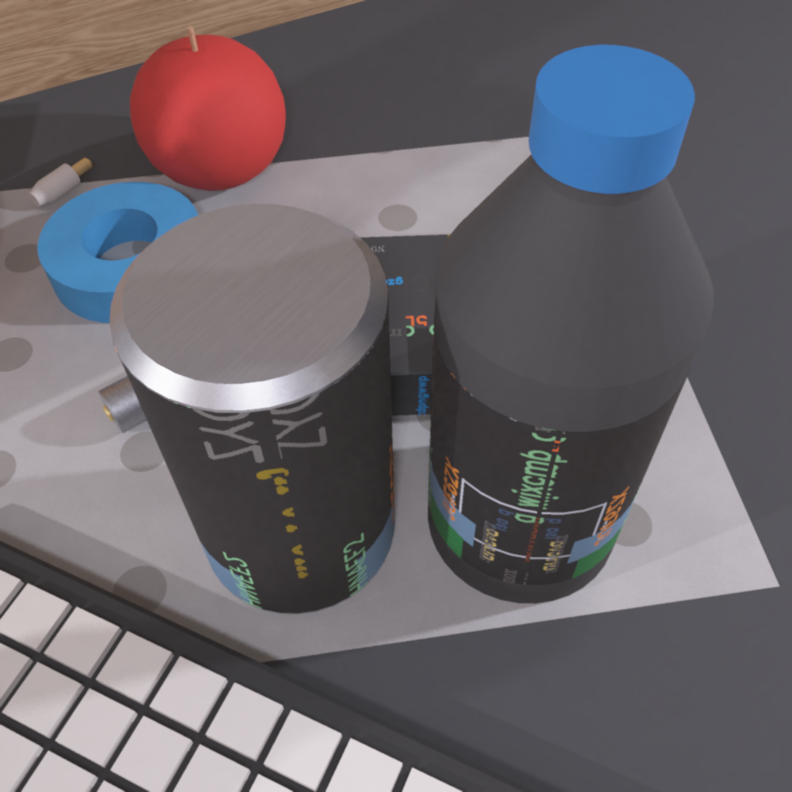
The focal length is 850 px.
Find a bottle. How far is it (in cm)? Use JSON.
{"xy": [565, 330], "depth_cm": 18.0}
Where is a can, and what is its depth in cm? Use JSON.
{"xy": [268, 396], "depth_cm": 18.3}
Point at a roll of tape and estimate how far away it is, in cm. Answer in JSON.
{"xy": [100, 233], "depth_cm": 37.3}
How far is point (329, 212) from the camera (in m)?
0.395
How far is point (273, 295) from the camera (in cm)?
19.7
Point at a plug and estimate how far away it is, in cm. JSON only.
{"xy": [58, 182], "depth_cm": 39.6}
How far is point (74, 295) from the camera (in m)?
0.346
